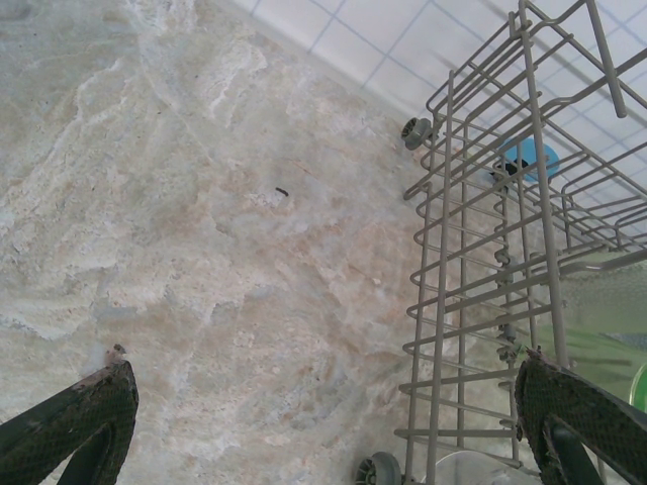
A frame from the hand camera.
In the end effector's own frame, reaching the rack wheel takes a move of 0.033 m to the right, 0.172 m down and 0.088 m forward.
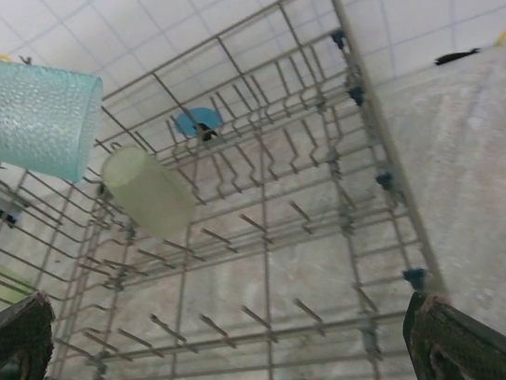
In the end effector's own frame, reaching the teal cup at (21,115) takes a move of 0.122 m to the left, 0.013 m up and 0.142 m forward.
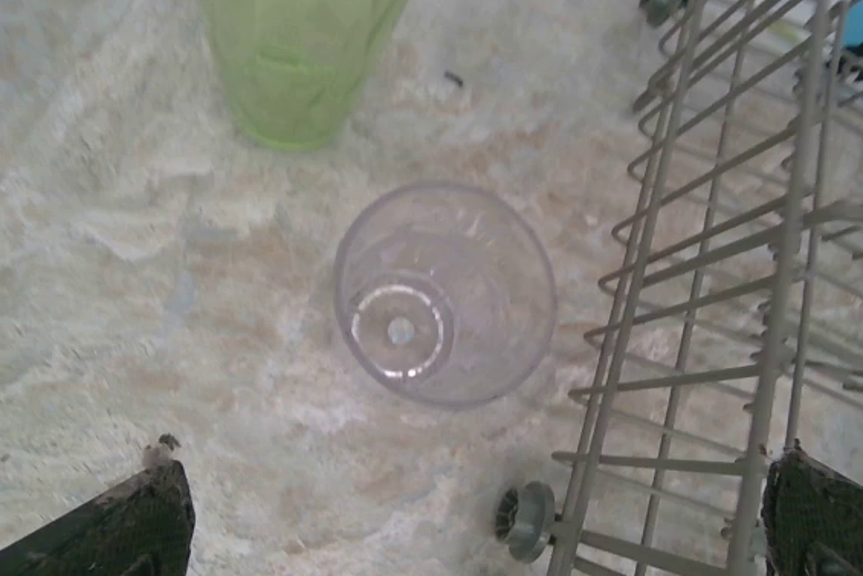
In the end effector's own frame, reaching the green tumbler at (310,23) takes a move of 0.054 m to the left, 0.060 m up and 0.138 m forward.
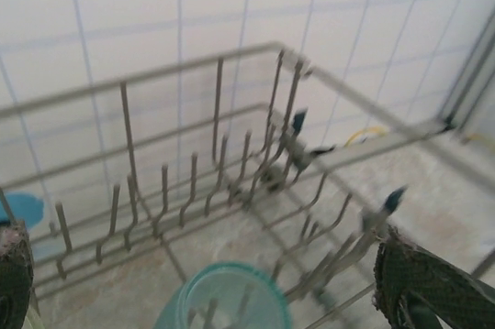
In the end effector's own frame, reaching the teal cup takes a move of 0.010 m to the right, 0.076 m down and 0.042 m forward.
